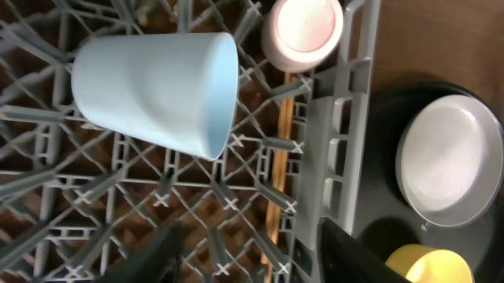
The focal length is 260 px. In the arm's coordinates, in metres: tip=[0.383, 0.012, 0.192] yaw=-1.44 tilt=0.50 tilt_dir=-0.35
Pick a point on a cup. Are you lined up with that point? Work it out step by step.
Cup: pixel (303, 23)
Where the gripper would land: (208, 170)
Gap right in the image ≈ 0.064 m
Gap up in the image ≈ 0.125 m
Image right, in the arm's axes = (cos(yaw), sin(yaw)) = (cos(-1.44), sin(-1.44)) = (0.130, -0.991)
Image up, in the arm's axes = (-sin(yaw), cos(yaw)) = (0.991, 0.130)
Move = gap right × image right + gap up × image up = 0.064 × (0.130, -0.991) + 0.125 × (0.991, 0.130) = (0.132, -0.047) m
New position = tip + move = (0.383, 0.012) + (0.132, -0.047) = (0.515, -0.035) m
Length of the move = √(0.132² + (-0.047)²) = 0.140 m
Lined up (within 0.02 m)? 0.140 ≥ 0.02, so no
